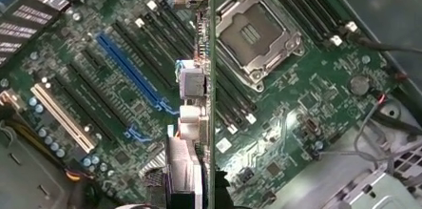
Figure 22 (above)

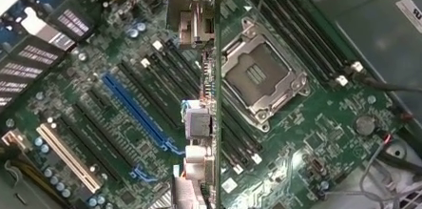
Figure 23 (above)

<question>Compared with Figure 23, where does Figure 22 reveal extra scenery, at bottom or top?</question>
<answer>Bottom</answer>
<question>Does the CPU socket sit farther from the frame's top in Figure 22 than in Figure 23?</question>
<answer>No</answer>
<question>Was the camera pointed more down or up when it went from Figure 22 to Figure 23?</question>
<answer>Up</answer>
